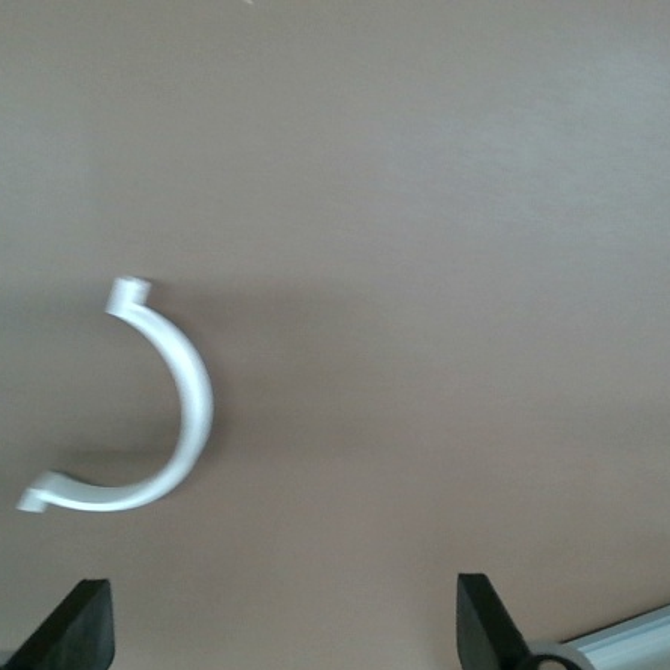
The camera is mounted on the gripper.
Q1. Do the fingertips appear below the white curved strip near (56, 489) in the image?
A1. yes

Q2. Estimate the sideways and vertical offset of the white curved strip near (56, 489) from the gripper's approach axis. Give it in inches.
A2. left: 7.5 in and down: 2.1 in

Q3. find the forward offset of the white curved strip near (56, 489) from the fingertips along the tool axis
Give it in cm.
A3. 26.7 cm

